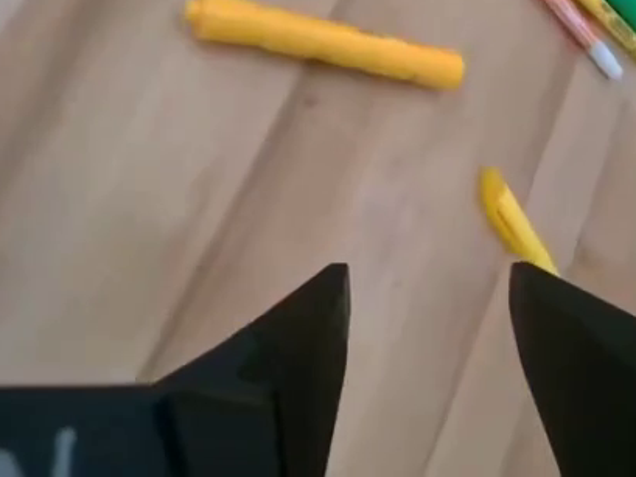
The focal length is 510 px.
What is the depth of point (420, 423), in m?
0.239
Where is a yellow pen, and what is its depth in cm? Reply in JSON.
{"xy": [503, 210], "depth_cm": 26.3}
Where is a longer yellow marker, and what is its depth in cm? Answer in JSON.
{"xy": [230, 19], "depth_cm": 18.9}
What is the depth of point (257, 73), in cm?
20.6
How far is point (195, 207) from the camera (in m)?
0.193
